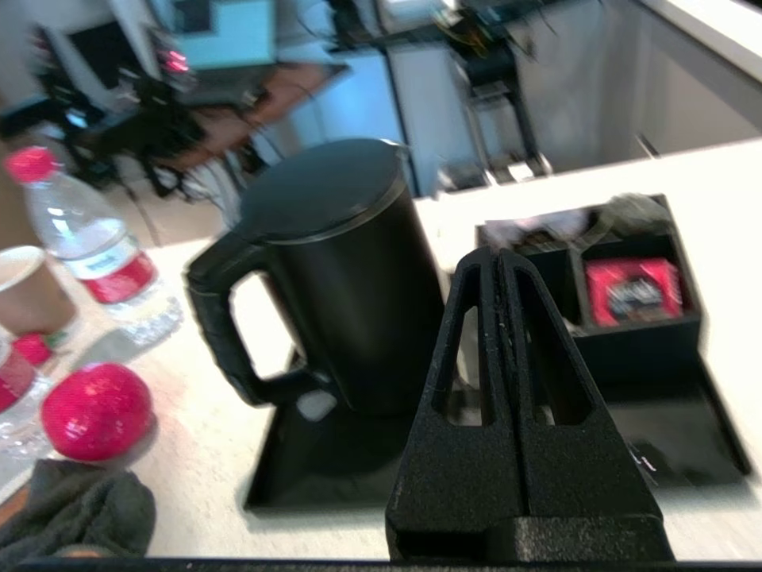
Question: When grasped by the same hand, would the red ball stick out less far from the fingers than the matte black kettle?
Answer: yes

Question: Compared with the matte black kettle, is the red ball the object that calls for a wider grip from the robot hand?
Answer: no

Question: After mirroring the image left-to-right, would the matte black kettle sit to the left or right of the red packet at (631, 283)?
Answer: right

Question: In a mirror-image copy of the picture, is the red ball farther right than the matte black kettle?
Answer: yes

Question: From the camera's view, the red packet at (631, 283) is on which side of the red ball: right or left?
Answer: right

